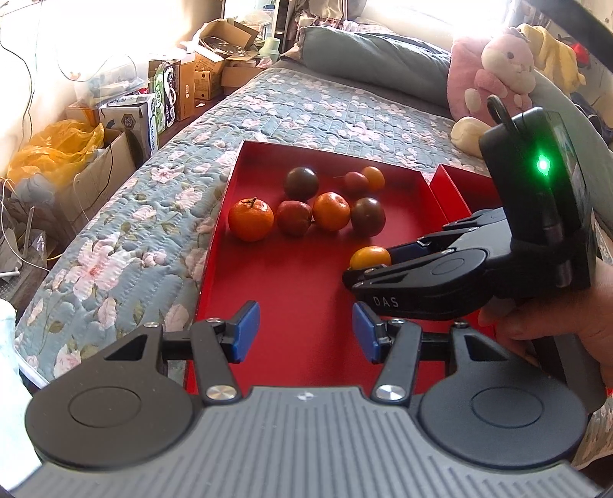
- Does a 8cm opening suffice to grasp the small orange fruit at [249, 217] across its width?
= Yes.
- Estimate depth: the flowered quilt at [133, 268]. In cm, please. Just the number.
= 21.2
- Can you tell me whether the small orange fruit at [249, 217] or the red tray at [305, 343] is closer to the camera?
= red tray
